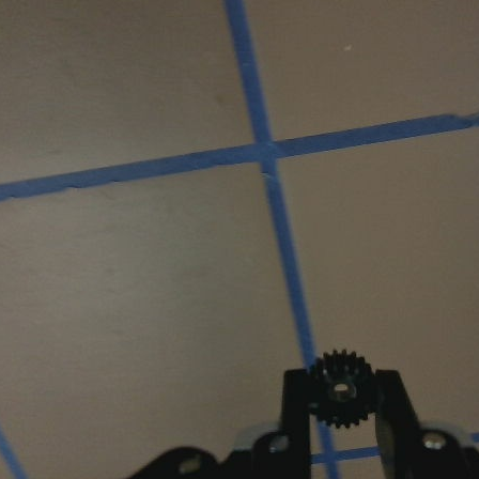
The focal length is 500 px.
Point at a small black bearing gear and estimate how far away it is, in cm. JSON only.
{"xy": [343, 385], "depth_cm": 16.4}
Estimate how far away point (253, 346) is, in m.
0.33
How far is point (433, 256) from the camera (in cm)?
30.8
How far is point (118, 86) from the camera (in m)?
0.26
